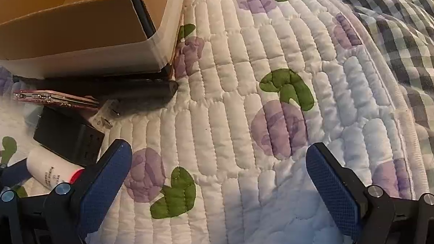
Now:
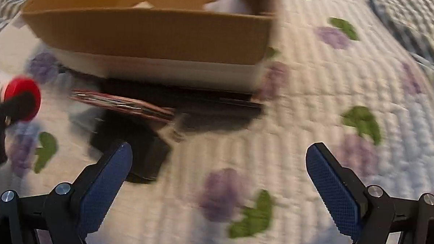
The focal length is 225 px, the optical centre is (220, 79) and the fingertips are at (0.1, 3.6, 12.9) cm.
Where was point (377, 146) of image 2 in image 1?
[306, 111]
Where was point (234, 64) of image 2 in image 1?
[132, 43]
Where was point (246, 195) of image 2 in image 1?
[165, 174]
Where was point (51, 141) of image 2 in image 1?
[11, 144]
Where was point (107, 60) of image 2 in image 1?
[40, 61]
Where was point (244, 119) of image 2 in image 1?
[160, 98]
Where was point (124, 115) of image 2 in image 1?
[55, 108]
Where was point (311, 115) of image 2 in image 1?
[225, 85]
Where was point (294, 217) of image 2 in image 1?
[217, 196]
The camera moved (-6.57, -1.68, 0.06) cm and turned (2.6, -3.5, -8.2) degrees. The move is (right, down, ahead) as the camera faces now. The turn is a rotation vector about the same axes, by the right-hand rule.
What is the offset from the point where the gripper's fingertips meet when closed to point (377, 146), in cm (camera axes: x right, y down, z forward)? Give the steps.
In image 1: (306, 111)
Lens distortion: too large to triangulate
Depth: about 15.3 cm
Right of the camera: about 13.7 cm
Down from the camera: about 5.8 cm
From the fingertips = (right, down, depth) - fingertips = (13.7, 5.8, 15.3) - (0.1, 3.6, 12.9) = (13.6, 2.2, 2.4) cm
Between the fingers? no
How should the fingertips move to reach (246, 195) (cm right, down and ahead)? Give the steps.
In image 1: (165, 174)
Lens distortion: too large to triangulate
Depth: about 16.2 cm
Right of the camera: about 2.1 cm
Down from the camera: about 9.3 cm
From the fingertips = (right, down, depth) - fingertips = (2.1, 9.3, 16.2) - (0.1, 3.6, 12.9) = (2.0, 5.7, 3.3) cm
Between the fingers? no
